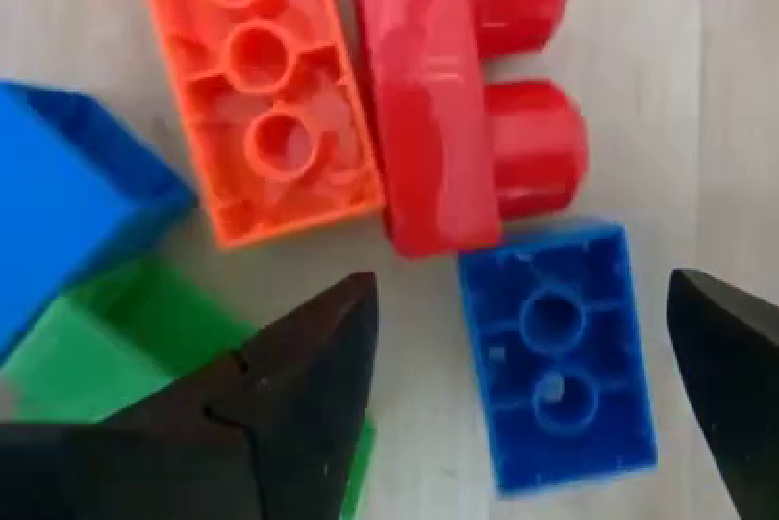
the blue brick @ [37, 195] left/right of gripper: Left.
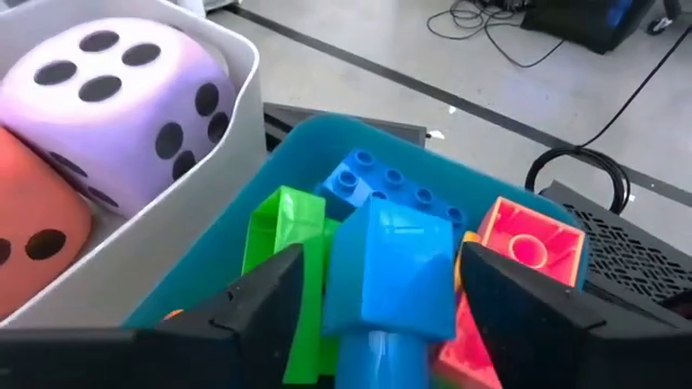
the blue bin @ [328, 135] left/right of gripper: Left.
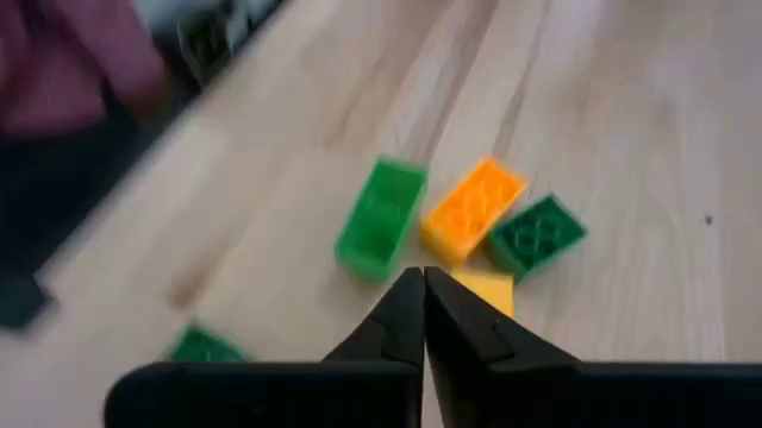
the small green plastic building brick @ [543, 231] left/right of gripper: Right.
